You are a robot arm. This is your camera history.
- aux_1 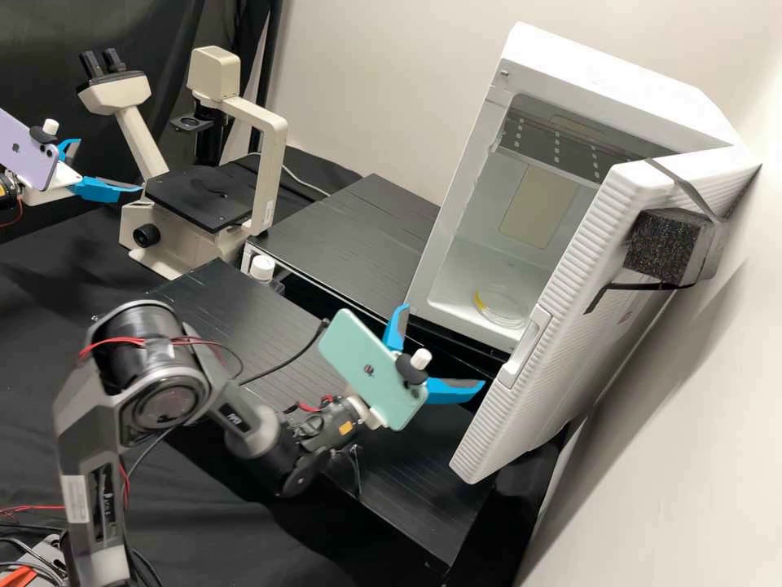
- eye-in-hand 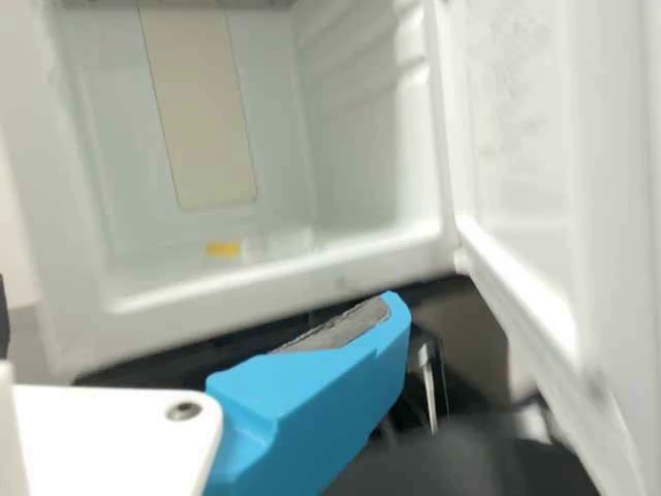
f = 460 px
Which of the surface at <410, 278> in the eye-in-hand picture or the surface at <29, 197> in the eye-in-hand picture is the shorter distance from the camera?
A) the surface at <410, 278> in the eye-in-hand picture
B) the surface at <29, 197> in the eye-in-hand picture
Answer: B
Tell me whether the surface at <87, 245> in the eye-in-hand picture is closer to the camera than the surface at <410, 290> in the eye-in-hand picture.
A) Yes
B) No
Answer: A
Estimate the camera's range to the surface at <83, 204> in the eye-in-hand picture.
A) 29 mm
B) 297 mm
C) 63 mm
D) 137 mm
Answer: B
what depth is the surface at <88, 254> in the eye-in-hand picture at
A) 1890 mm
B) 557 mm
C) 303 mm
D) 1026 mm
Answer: C
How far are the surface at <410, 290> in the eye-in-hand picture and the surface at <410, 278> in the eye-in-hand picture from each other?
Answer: 11 mm
